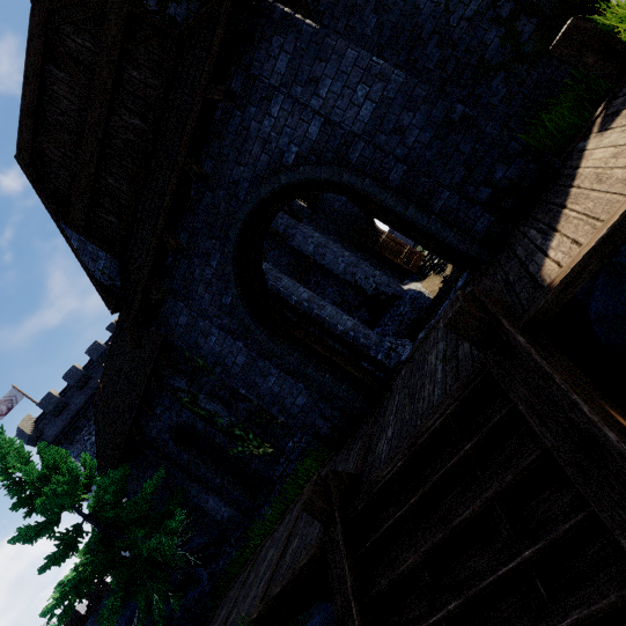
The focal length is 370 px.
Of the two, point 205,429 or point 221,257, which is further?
point 205,429

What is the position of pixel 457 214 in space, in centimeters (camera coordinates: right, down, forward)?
(215, -147, 541)

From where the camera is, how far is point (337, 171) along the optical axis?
5514 mm

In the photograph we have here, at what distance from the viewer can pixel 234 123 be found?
6.03 metres

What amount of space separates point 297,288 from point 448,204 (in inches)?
230

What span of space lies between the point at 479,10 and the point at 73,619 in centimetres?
4218

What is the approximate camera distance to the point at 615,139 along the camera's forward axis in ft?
11.9

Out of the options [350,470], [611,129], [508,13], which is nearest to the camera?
[611,129]

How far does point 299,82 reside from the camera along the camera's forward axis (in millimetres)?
5434

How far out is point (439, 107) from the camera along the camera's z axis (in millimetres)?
4958

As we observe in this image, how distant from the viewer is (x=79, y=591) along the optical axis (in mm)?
11868

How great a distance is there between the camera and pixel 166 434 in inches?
555

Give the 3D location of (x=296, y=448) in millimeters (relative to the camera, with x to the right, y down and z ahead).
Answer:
(-500, 4201, 11779)

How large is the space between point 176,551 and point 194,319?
8.40 meters

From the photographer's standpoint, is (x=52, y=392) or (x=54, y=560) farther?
(x=52, y=392)

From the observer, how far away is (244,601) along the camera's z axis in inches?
302

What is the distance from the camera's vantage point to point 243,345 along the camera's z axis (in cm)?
758

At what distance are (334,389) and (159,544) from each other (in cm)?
860

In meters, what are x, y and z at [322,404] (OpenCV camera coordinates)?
(0.19, 1.79, 7.41)

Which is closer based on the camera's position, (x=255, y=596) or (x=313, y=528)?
(x=313, y=528)

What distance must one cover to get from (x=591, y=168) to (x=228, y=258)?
5.35 metres

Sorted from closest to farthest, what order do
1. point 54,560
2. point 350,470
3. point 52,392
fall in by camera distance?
point 350,470, point 54,560, point 52,392

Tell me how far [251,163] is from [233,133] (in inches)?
22.4
